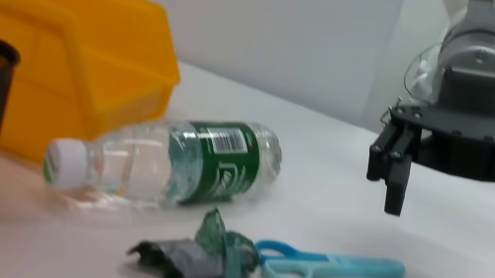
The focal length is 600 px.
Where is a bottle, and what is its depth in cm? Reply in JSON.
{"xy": [168, 165], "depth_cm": 41.6}
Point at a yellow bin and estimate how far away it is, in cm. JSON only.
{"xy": [80, 59], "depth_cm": 41.1}
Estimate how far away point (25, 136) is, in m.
0.442
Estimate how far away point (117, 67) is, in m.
0.550
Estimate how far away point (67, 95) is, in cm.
42.2
